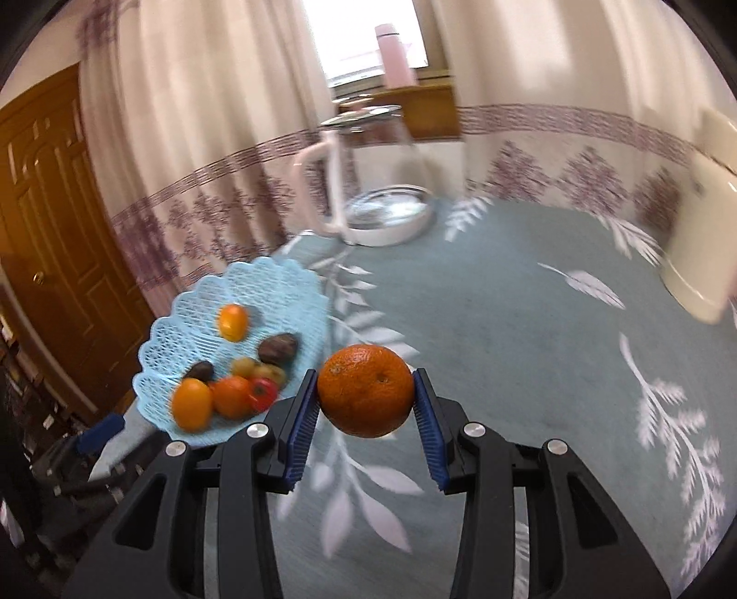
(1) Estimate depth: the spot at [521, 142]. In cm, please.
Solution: Roughly 38.2 cm from the viewpoint.
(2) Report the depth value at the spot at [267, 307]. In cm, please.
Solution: Somewhere near 30.7 cm.
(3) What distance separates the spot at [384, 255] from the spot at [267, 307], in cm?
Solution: They're about 16.5 cm apart.
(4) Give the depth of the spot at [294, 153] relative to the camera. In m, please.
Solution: Depth: 0.548 m.
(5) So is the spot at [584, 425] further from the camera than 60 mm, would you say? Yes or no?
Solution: Yes
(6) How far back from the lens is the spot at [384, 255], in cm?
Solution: That's 37.2 cm.
